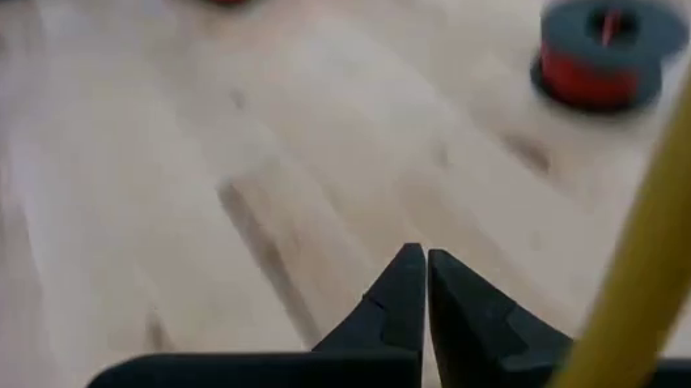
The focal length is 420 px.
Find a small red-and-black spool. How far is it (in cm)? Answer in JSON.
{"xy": [610, 50], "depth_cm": 19.5}
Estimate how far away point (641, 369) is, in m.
0.035
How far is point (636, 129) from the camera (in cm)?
20.9
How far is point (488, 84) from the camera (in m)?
0.238
